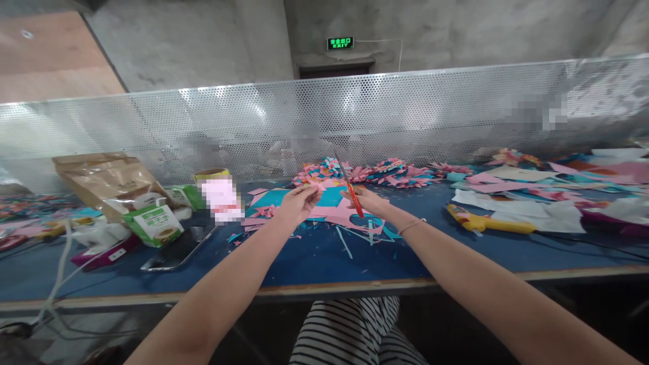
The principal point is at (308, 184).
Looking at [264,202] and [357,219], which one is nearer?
[357,219]

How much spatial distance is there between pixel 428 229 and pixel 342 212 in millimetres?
201

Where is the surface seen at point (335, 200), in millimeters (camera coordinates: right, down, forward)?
(82, 66, 505)

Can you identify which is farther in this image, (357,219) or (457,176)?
(457,176)

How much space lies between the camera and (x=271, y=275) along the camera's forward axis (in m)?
0.267

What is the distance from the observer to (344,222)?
1.284ft

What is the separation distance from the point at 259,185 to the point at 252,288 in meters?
0.549

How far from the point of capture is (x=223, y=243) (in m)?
0.353

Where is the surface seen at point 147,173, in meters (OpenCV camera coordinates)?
(-0.466, -0.043, 0.474)

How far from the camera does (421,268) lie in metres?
0.258

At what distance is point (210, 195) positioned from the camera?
44.4 cm

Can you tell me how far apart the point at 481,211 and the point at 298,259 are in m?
0.465

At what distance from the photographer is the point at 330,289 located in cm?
24.5

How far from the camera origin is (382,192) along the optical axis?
55.6 centimetres

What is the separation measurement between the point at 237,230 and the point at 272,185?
345 mm

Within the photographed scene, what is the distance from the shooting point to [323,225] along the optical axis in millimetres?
391

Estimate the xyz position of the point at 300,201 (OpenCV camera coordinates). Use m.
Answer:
(-0.017, 0.043, 0.316)

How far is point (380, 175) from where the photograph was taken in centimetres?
64.6

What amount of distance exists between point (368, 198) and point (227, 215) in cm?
37.6

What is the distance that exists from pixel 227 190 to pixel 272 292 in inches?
13.22
